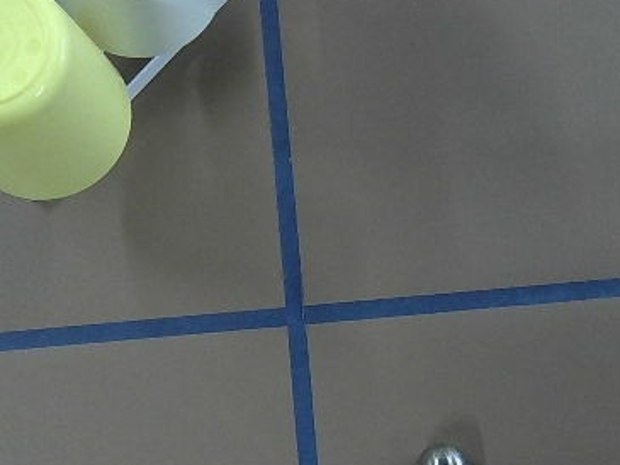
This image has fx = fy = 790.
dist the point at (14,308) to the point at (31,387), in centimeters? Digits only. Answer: 4.3
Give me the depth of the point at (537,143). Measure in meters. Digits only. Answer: 0.422
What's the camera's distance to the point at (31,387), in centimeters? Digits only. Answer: 40.6
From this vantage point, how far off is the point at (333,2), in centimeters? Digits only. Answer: 43.6
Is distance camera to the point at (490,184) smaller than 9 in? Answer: no
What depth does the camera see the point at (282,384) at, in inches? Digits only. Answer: 15.9
